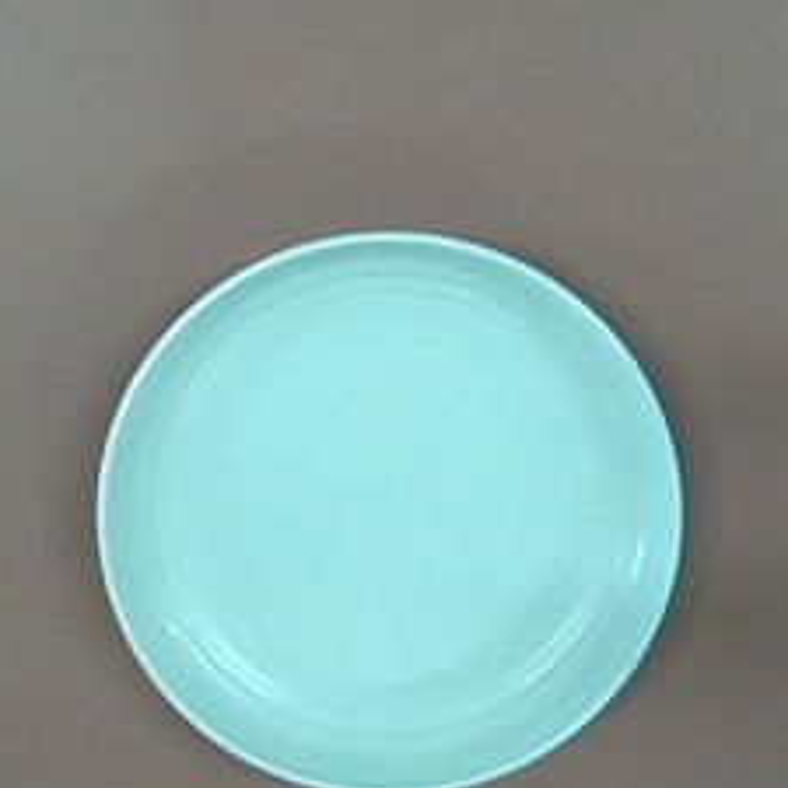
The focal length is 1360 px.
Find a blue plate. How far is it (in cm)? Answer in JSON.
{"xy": [394, 499], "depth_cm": 48.1}
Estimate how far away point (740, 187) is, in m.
0.460
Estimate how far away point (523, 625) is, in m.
0.489
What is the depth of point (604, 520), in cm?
47.7
